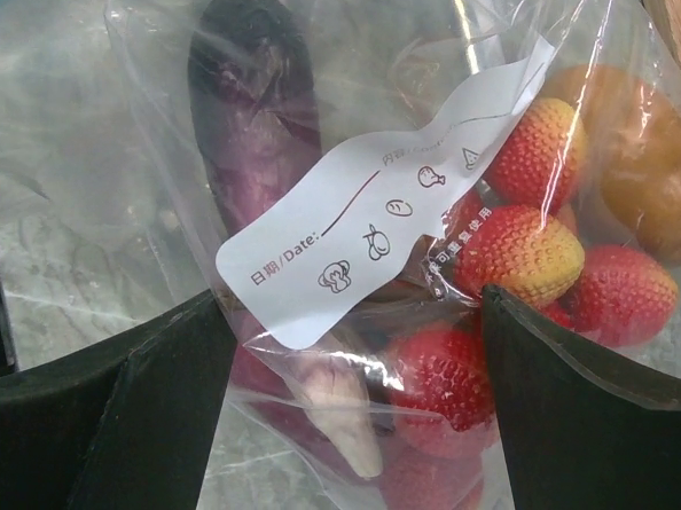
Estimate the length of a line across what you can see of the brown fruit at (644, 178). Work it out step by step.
True span ≈ 7.1 cm
Opposite edges: (609, 67), (672, 263)
Apparent span = sqrt((672 - 609)^2 + (263 - 67)^2) = 206 px
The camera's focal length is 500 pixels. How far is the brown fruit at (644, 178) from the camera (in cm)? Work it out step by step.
Distance = focal length * true span / apparent span = 500 * 7.1 / 206 = 17.2 cm
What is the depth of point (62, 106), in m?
0.207
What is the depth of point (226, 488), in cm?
22.8
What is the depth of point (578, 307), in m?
0.160
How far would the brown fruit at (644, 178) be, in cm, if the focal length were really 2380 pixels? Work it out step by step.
Distance = focal length * true span / apparent span = 2380 * 7.1 / 206 = 82.0 cm
